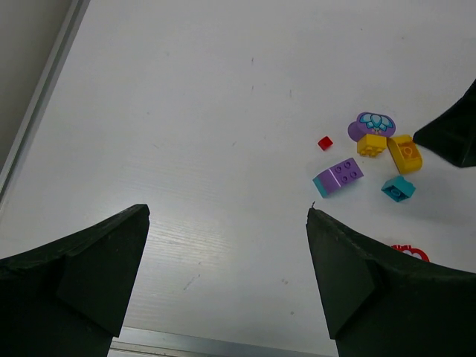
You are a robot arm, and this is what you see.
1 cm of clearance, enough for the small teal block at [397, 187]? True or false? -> False
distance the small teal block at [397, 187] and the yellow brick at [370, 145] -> 7.2 cm
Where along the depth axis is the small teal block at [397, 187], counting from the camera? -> 41.7 cm
